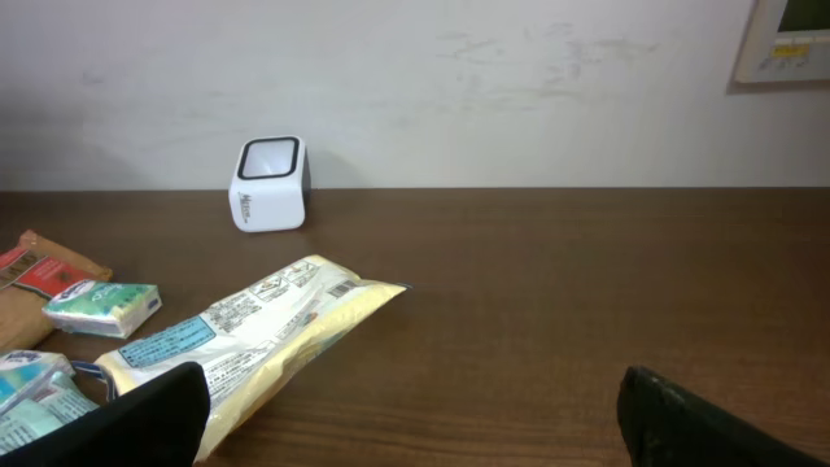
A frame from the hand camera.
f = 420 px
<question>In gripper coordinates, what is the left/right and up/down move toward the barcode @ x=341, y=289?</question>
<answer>Move 6.0 cm left and 12.1 cm down.</answer>
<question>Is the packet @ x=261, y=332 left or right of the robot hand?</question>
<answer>That's left.</answer>
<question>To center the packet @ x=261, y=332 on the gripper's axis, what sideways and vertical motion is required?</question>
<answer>Move 12.2 cm left and 14.4 cm down.</answer>
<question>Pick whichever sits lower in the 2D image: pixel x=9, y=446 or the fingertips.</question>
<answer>In the 2D image, pixel x=9, y=446 appears lower than the fingertips.</answer>
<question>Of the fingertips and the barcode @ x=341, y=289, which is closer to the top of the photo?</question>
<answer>The barcode @ x=341, y=289 is closer to the top edge than the fingertips.</answer>
